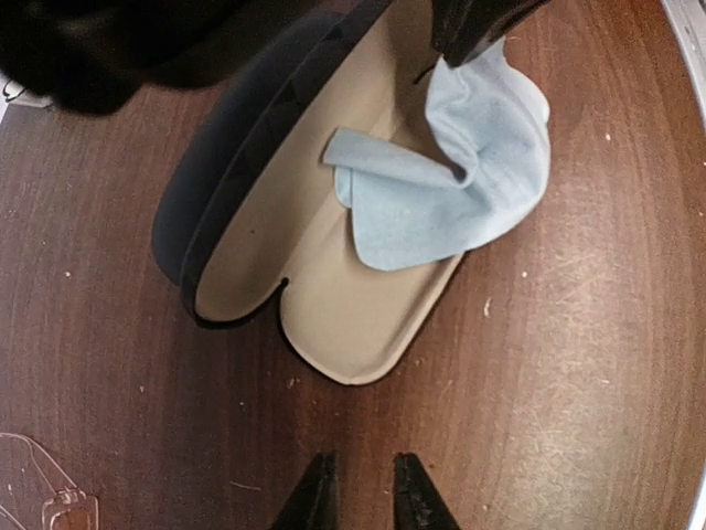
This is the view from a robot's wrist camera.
Of pixel [344, 17] and pixel [252, 309], which one is farther from the camera?
Answer: pixel [252, 309]
Please estimate how far pixel [525, 209] lies from pixel [344, 17]. I need it in inches. Number only.
Answer: 3.8
For this image, is the camera closer to pixel [638, 19] or not, when compared with pixel [525, 209]? (yes/no)
Answer: No.
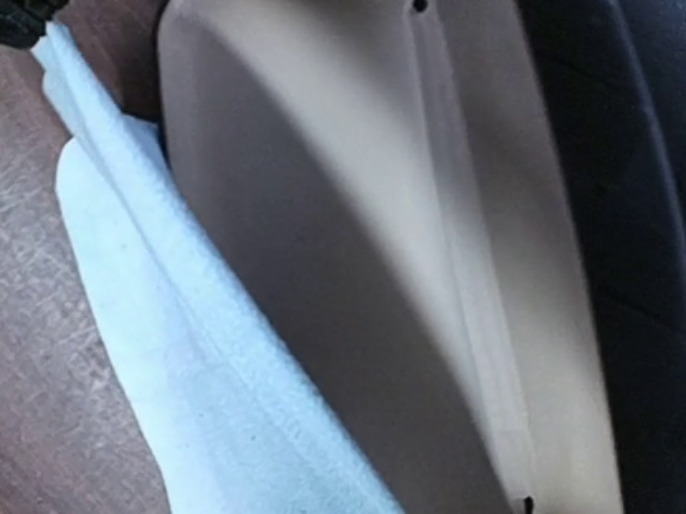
Please estimate how far pixel [382, 48] lies from pixel [453, 124]. I need it in inches. Number only.
Answer: 1.0
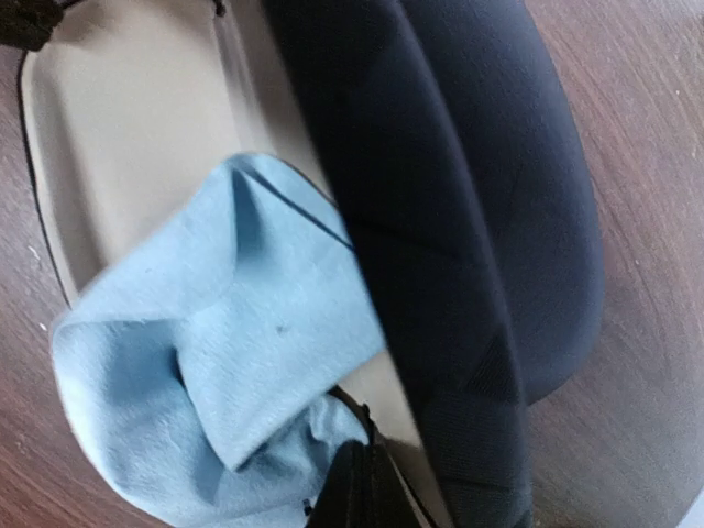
Please estimate how far pixel [245, 284] lies from pixel [642, 332]. I need it in inches. Number only.
Answer: 7.1
